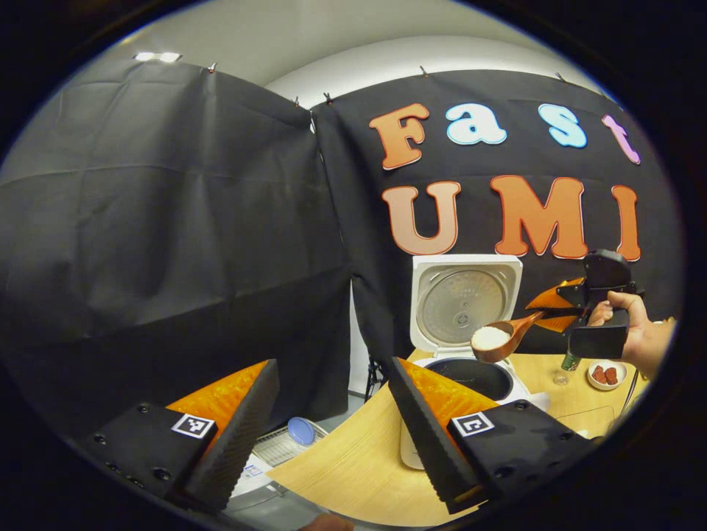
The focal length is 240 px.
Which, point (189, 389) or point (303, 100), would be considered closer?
point (189, 389)

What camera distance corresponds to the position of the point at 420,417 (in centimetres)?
8.3

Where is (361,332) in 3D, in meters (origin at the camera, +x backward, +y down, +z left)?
(-1.175, 0.391, -0.045)

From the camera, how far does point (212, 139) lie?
562 millimetres

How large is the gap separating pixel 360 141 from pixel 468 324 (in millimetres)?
1023

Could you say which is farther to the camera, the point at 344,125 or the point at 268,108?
the point at 344,125

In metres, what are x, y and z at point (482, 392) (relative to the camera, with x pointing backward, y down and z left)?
(-0.419, 0.335, -0.318)

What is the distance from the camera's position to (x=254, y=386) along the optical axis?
0.334 feet

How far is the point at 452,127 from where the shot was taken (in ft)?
2.421

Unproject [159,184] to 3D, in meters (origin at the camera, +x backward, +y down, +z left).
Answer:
(-0.419, -0.244, 0.493)

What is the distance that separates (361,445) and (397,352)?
826mm

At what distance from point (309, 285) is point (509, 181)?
34.67 inches

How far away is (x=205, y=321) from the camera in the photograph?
1.705ft

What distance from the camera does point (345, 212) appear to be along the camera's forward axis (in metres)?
1.108

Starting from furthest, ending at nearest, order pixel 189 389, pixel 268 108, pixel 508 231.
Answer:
pixel 268 108 → pixel 508 231 → pixel 189 389

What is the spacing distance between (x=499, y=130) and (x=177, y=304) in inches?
48.40

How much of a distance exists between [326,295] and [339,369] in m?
0.523

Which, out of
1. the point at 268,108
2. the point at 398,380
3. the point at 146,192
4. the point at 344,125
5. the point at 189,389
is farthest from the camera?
the point at 344,125

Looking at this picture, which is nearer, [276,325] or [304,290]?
[276,325]

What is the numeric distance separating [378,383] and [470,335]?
994 mm

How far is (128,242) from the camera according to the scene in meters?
0.353

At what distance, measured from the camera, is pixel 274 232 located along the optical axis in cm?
76.1

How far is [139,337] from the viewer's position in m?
0.358
